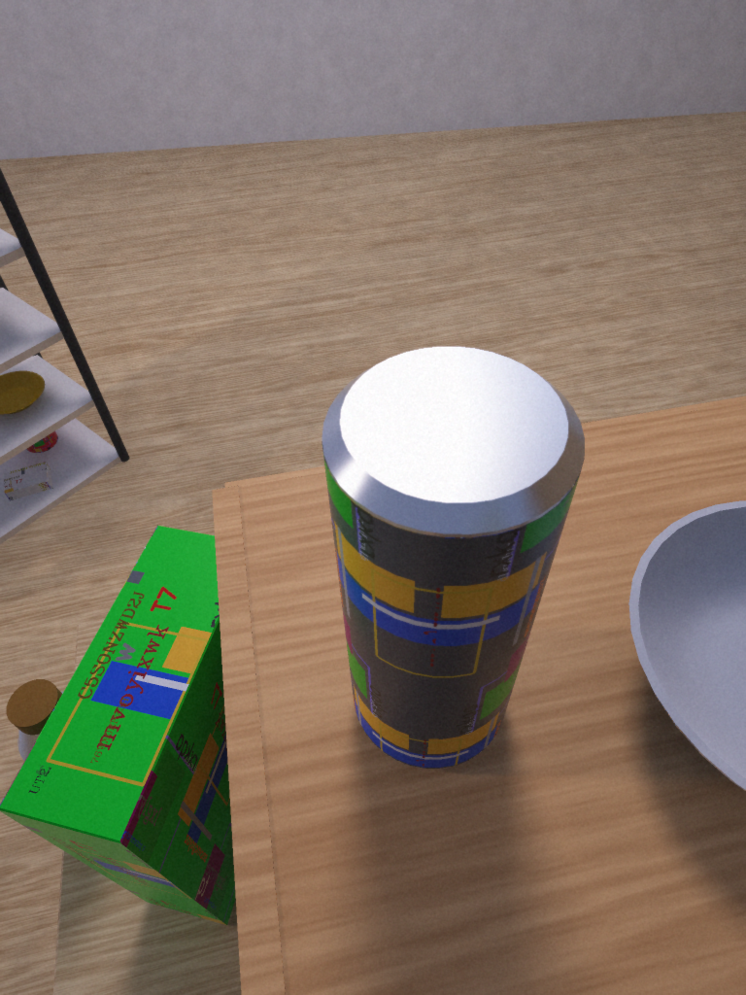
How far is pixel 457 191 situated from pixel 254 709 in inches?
99.11

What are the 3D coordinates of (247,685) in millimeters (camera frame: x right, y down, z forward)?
(-45, 68, 238)

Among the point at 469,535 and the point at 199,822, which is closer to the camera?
the point at 469,535

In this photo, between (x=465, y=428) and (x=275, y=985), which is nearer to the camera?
(x=465, y=428)

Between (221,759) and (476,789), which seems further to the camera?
(221,759)

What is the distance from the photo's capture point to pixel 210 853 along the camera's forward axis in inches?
15.10

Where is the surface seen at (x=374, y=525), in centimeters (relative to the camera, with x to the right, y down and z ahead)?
(0.0, 0.5, 12.4)

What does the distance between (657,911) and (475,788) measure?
6.0 centimetres

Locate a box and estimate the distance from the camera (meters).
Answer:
[144,740], 0.299 meters

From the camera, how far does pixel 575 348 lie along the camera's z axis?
1810 millimetres

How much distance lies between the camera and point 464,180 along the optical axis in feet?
8.13

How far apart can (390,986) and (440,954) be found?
1.6 centimetres

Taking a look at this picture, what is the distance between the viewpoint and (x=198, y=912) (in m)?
0.42

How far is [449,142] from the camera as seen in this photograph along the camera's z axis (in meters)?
2.70

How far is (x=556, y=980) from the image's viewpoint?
7.11 inches

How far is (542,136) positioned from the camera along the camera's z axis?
2.71 meters

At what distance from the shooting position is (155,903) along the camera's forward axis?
0.44 metres

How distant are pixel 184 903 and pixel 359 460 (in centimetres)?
38.6
